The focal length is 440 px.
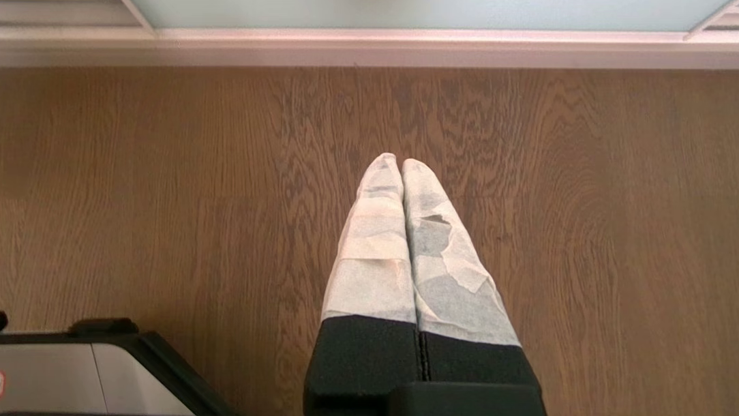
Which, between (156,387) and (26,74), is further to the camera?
(26,74)

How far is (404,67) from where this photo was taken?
73.8 centimetres

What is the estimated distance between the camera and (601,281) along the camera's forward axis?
2.276 ft

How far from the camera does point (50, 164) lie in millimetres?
691

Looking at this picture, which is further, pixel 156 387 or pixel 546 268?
pixel 546 268

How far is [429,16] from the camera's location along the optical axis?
624mm

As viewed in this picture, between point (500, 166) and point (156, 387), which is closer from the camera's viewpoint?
point (156, 387)

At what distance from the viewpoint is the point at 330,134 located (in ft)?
2.353

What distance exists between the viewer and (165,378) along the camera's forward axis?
0.411 meters

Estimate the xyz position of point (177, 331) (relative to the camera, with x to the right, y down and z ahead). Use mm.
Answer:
(-292, 188, 662)

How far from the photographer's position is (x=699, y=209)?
720mm

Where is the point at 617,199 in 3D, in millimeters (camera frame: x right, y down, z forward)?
(403, -14, 715)

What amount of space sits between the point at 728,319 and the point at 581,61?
468 mm

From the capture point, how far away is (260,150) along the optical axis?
71.0 centimetres

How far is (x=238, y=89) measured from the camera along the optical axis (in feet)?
2.376

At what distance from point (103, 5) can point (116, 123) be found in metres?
0.184

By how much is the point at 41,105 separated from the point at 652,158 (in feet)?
3.348

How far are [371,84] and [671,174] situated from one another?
1.692 feet

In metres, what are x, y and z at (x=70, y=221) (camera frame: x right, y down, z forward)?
(-0.475, 0.021, 0.680)

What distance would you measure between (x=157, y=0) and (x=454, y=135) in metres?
0.481

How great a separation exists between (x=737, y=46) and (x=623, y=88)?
17.5 centimetres
